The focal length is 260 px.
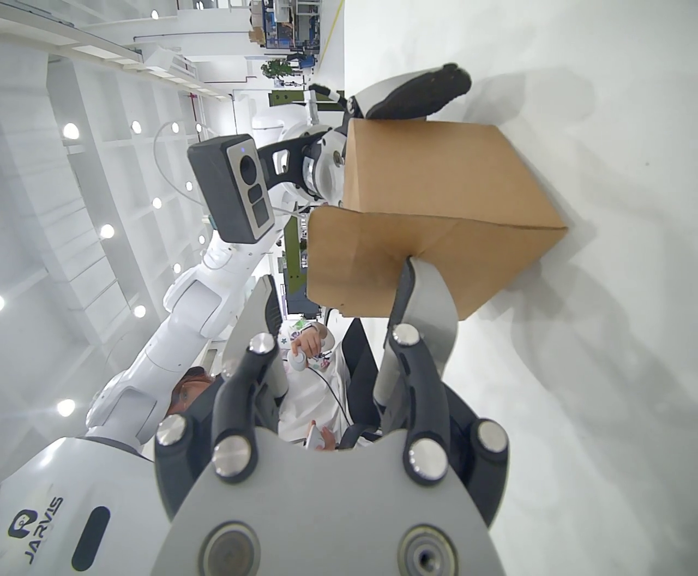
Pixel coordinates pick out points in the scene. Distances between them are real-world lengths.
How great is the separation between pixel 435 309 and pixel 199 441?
8.1 centimetres

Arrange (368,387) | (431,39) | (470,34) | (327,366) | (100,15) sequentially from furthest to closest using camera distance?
(100,15)
(327,366)
(368,387)
(431,39)
(470,34)

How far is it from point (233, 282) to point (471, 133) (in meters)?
0.371

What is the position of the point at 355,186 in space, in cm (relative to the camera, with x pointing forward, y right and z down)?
(11.0, 0.5, -3.7)

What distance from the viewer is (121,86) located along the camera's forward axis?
4.621 m

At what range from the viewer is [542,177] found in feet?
0.368

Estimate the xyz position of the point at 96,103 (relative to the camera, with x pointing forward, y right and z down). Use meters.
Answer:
(4.141, -4.296, -2.966)

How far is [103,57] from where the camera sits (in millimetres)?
3941

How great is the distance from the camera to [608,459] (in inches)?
3.48

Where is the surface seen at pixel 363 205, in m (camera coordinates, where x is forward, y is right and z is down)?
(0.098, 0.008, -0.026)

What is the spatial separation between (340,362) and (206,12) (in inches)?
264.80

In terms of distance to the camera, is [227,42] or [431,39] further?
[227,42]

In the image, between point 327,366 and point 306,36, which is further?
point 306,36

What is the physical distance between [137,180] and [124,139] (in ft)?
2.578

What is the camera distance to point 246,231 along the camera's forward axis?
0.174 meters

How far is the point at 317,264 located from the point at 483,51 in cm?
15.3

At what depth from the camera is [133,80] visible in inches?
191.96

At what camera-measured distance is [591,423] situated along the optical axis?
0.315 feet

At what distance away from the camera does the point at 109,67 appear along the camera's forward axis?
4206mm

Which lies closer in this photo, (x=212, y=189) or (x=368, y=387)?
(x=212, y=189)

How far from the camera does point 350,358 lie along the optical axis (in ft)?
2.739

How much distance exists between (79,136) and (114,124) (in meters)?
0.674

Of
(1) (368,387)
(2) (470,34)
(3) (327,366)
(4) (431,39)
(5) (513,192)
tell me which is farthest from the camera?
(3) (327,366)
